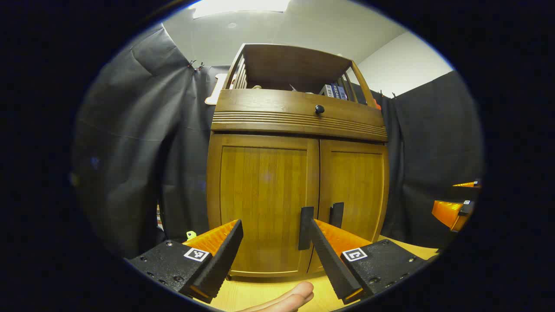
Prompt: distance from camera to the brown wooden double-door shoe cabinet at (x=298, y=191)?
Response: approx. 33.2 centimetres

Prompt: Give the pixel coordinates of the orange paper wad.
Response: not in frame

